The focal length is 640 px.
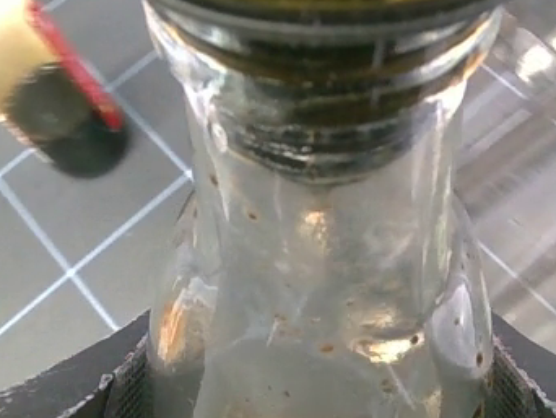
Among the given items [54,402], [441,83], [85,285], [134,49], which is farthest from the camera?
[134,49]

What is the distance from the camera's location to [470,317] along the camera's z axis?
9.5 centimetres

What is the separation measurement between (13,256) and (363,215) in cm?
44.7

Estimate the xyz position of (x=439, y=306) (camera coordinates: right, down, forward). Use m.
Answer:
(0.023, 0.014, 0.087)

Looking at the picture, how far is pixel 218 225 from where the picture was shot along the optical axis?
79 mm

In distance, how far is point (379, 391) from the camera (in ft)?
0.278

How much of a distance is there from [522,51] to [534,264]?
0.553ft

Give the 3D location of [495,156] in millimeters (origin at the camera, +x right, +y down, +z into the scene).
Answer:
(154, -37, 441)

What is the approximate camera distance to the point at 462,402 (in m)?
0.091

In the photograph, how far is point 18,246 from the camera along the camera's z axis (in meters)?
0.474

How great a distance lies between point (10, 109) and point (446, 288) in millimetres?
367

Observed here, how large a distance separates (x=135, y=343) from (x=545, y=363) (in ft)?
0.213

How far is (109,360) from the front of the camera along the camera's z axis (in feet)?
0.323

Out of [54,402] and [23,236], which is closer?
[54,402]

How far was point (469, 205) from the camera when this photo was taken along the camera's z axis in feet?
1.412

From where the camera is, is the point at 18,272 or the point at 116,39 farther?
the point at 116,39

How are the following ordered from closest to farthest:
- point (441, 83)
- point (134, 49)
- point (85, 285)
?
point (441, 83) → point (85, 285) → point (134, 49)

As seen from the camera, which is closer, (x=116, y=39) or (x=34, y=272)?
(x=34, y=272)

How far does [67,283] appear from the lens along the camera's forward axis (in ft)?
1.500

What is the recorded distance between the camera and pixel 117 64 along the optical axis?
1.713 ft

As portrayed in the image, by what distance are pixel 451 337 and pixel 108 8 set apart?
519mm

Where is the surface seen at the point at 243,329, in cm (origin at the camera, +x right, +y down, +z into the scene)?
(-0.5, 1.6, 8.5)

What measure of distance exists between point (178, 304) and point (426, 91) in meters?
0.052
